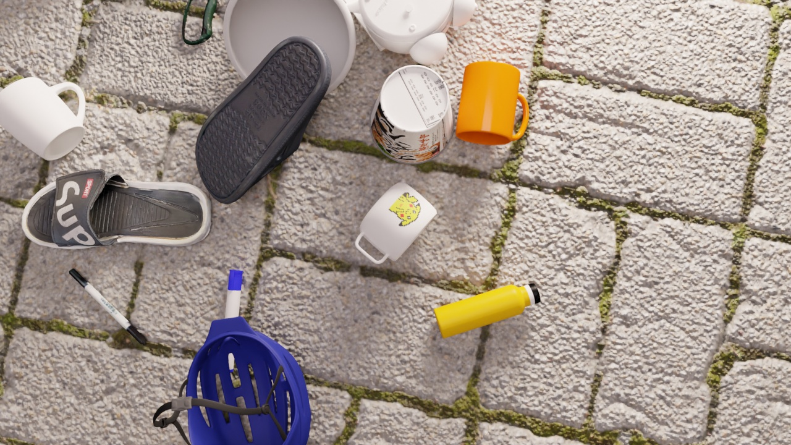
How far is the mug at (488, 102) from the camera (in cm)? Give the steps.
Opposite edges: (490, 61), (490, 145)
Real size parallel to the image plane ≈ 11.7 cm
Size in pixels = 145 - 61 = 84 px
Focal length ≈ 570 px
Depth = focal length * real size / size in pixels = 570 * 11.7 / 84 = 79.4 cm
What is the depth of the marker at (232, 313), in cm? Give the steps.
Opposite edges: (239, 269), (230, 371)
Real size parallel to the image plane ≈ 14.4 cm
Size in pixels = sqrt((239 - 230)^2 + (371 - 269)^2) = 102 px
Depth = focal length * real size / size in pixels = 570 * 14.4 / 102 = 80.5 cm
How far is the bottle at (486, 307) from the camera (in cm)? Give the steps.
Opposite edges: (437, 324), (538, 291)
Real size parallel to the image plane ≈ 14.7 cm
Size in pixels = sqrt((538 - 437)^2 + (324 - 291)^2) = 106 px
Depth = focal length * real size / size in pixels = 570 * 14.7 / 106 = 79.0 cm
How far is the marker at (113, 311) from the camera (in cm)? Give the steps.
Opposite edges: (70, 270), (146, 344)
Real size parallel to the image plane ≈ 15.1 cm
Size in pixels = sqrt((146 - 70)^2 + (344 - 270)^2) = 106 px
Depth = focal length * real size / size in pixels = 570 * 15.1 / 106 = 81.2 cm
